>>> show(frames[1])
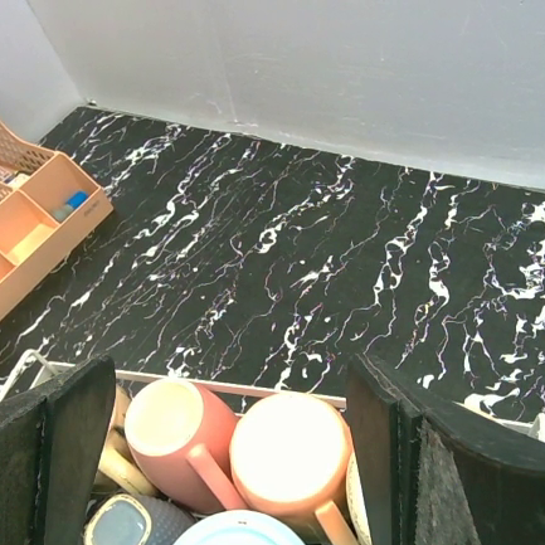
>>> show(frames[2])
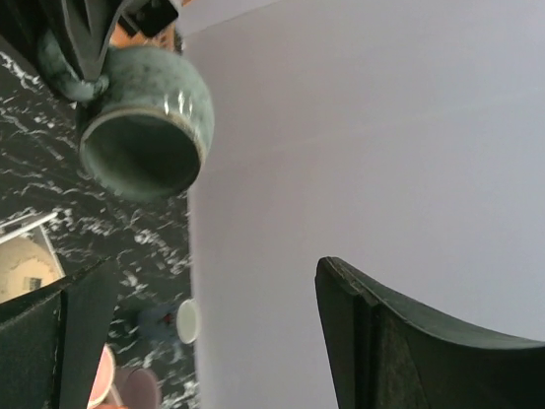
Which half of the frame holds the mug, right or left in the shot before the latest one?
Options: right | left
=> left
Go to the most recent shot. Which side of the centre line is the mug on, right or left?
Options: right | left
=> left
